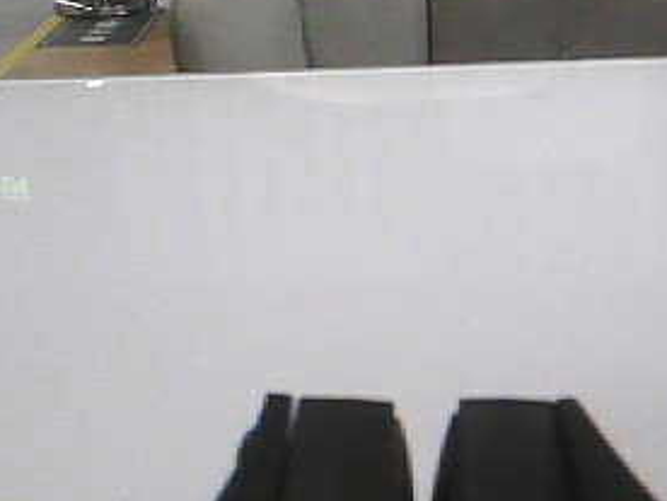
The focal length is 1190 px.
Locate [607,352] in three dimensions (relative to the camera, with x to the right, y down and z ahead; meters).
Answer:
(0.115, 0.043, 0.495)

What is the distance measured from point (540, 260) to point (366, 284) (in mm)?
87

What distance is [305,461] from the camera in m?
0.10

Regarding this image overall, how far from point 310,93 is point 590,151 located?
215 millimetres

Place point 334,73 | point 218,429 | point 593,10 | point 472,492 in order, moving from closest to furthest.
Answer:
point 472,492
point 218,429
point 334,73
point 593,10

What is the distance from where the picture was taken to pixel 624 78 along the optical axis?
827mm

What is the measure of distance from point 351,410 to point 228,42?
96.0 cm

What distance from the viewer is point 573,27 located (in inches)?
43.14

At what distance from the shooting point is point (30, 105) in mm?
829

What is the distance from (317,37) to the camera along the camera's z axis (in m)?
1.12

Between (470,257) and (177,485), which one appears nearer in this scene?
(177,485)

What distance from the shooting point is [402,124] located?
76.5 centimetres

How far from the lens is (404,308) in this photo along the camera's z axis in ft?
1.78

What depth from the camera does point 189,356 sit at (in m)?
0.52

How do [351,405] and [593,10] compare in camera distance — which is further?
[593,10]

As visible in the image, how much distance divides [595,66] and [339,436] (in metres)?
0.78

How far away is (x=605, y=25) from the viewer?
42.25 inches

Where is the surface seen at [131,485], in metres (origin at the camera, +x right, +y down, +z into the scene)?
(-0.071, 0.083, 0.437)

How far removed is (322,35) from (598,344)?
0.68 metres

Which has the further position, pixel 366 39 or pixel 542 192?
pixel 366 39

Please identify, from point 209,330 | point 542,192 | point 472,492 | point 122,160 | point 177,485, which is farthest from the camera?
point 122,160

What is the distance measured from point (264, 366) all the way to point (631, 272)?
184mm

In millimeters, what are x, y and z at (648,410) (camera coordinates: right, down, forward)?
(121, 61, 453)
